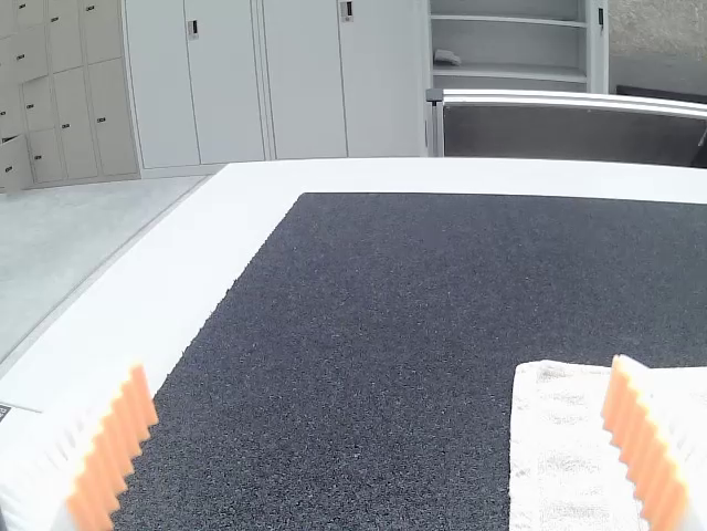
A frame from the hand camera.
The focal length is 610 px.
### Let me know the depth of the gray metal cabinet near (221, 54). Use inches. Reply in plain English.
Roughly 132.6 inches from the viewpoint.

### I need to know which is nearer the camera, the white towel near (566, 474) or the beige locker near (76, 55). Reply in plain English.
The white towel, I think.

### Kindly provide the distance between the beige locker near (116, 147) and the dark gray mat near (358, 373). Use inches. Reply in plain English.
Roughly 149.9 inches in a straight line.

